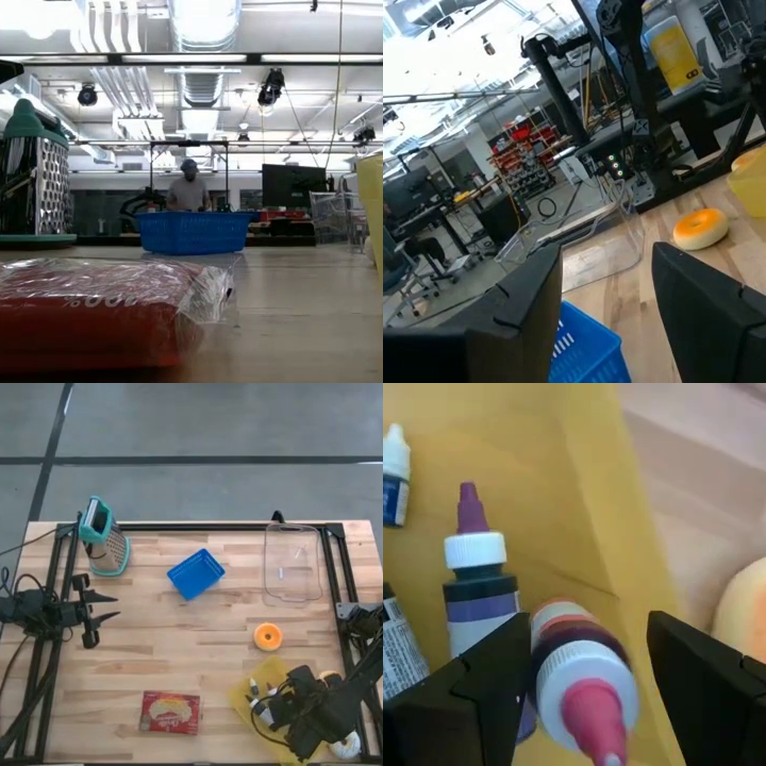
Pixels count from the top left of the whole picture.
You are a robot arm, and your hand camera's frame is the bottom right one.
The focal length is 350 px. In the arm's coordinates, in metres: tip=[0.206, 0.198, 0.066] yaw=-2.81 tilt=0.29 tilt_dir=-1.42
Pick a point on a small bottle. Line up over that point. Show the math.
Small bottle: pixel (573, 648)
Spot straight below the gripper: (598, 634)
Error right in the image ~ -0.010 m
Error up in the image ~ 0.000 m
Image right, in the arm's axes = (cos(yaw), sin(yaw)) = (cos(-2.81), sin(-2.81)) = (-0.946, -0.326)
Image up, in the arm's axes = (-sin(yaw), cos(yaw)) = (0.326, -0.946)
Move = error right * image right + error up * image up = -0.010 * (-0.946, -0.326) + 0.000 * (0.326, -0.946) = (0.009, 0.003) m
Goal = tip + move = (0.206, 0.198) + (0.009, 0.003) = (0.215, 0.201) m
Length of the move = sqrt(0.009**2 + 0.003**2) = 0.009 m
Already lined up (within 0.02 m)? 0.009 < 0.02, so yes
